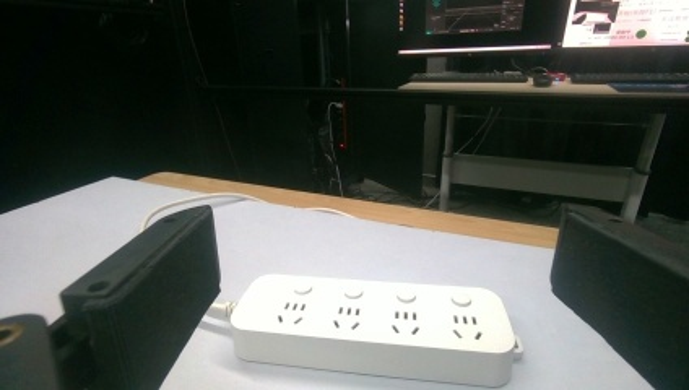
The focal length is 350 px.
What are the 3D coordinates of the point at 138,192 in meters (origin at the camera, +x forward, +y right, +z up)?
(0.588, -0.344, 0.004)

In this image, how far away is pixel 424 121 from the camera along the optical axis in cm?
206.7

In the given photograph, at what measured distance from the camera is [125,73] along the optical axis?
124.1 centimetres

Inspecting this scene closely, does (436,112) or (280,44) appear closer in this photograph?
(280,44)

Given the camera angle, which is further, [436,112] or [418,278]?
[436,112]

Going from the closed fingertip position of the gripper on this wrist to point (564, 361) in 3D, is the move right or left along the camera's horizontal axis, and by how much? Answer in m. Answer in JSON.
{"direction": "right", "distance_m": 0.150}

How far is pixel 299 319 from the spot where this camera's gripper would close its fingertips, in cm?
17.5

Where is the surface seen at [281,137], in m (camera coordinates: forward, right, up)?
(1.698, -0.299, 0.277)

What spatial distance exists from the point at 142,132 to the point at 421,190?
147.5 centimetres

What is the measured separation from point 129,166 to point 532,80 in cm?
154.3

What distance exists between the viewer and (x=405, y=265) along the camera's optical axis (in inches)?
14.60

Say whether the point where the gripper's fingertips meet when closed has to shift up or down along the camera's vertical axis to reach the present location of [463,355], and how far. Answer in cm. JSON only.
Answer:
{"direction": "down", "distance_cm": 9.8}

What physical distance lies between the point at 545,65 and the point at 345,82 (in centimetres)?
110.2

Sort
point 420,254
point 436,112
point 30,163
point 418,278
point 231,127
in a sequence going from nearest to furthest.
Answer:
point 418,278 < point 420,254 < point 30,163 < point 231,127 < point 436,112

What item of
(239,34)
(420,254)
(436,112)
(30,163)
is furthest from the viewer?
(436,112)

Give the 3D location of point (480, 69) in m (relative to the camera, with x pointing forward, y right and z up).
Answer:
(1.608, 0.621, 0.576)

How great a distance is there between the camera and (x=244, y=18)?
4.782 ft

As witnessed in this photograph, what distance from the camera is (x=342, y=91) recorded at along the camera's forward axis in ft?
3.991

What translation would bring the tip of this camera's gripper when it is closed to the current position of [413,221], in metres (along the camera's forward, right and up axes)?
(0.391, 0.090, -0.032)

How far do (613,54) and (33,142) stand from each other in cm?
200.9

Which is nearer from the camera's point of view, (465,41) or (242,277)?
(242,277)

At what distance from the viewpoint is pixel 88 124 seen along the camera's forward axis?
1.150 metres

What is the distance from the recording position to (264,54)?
5.101 ft

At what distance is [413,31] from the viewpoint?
155.7 cm

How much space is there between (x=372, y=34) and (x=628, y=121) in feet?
4.445

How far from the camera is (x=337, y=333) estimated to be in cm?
24.5

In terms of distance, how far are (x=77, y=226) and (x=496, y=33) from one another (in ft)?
5.102
